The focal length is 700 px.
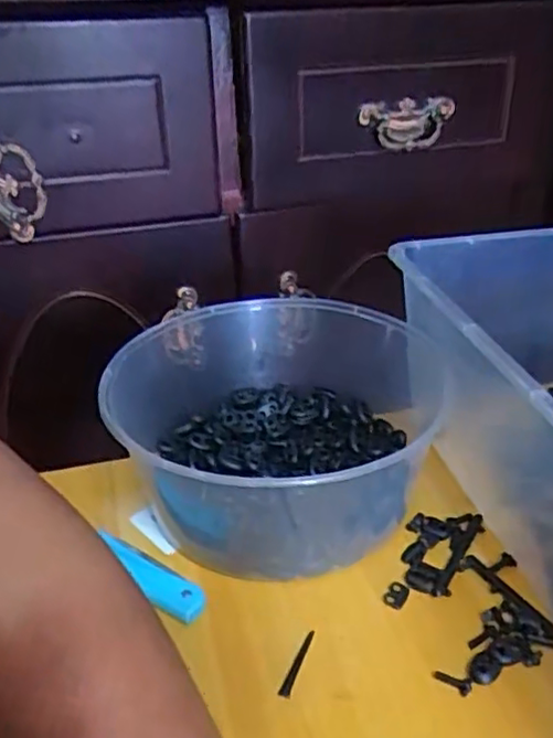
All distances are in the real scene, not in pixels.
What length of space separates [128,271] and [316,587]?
0.334m

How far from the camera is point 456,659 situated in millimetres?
379

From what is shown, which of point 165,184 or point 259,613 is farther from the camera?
point 165,184

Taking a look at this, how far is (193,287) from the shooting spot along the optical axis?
647 millimetres

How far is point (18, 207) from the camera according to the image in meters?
0.559

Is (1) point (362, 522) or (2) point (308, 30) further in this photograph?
(2) point (308, 30)

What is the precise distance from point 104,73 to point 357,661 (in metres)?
0.442

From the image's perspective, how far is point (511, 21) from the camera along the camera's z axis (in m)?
0.627

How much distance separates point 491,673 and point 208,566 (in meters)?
0.179

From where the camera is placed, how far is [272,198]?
0.630 metres

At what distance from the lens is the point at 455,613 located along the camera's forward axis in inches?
15.97

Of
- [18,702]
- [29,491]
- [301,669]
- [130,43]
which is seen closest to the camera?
[18,702]

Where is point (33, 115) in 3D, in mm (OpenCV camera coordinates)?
(-184, -193, 535)

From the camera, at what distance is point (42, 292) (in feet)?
1.987

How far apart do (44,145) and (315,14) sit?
0.241 meters

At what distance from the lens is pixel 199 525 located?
0.449 m

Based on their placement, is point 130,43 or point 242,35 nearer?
point 130,43

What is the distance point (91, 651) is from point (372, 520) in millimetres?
244

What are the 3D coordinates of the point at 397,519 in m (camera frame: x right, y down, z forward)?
(0.081, 0.100, 0.462)

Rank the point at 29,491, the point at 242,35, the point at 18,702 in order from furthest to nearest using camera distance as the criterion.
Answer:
the point at 242,35, the point at 29,491, the point at 18,702

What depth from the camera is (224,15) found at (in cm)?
55.3

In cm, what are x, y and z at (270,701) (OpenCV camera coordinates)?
(-0.3, 17.3, 36.5)

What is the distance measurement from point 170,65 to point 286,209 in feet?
0.536
